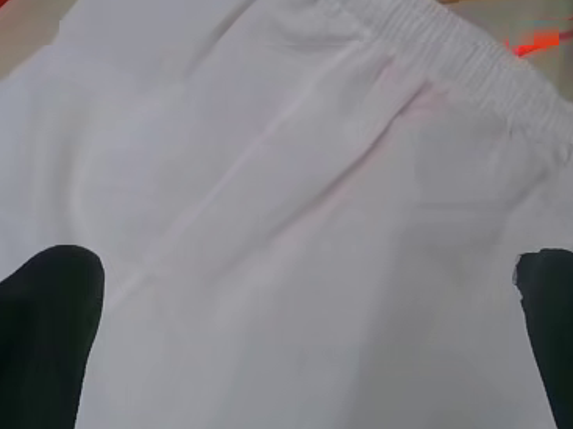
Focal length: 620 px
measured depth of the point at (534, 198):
25.2 cm
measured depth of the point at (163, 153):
29.8 cm
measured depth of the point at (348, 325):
23.7 cm
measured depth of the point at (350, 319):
23.8 cm
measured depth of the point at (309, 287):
24.9 cm
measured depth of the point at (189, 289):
25.7 cm
